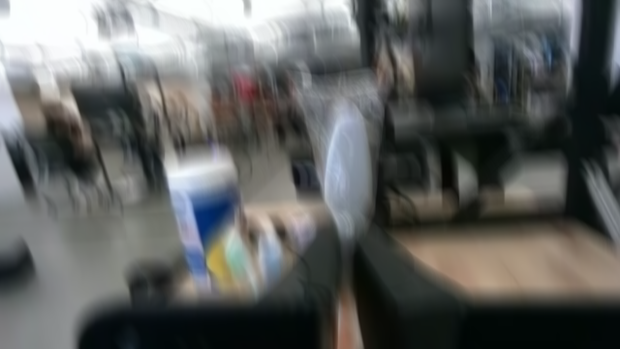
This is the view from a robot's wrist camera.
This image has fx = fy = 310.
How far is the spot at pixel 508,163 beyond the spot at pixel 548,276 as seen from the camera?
0.096 m
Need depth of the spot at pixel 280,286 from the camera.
0.062 m
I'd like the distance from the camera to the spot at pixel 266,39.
4.676 m
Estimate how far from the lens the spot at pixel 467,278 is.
0.458 m
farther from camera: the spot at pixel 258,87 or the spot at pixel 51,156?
the spot at pixel 258,87
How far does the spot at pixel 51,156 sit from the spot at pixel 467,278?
4.267 m
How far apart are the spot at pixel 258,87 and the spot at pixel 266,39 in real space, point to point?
0.720 m
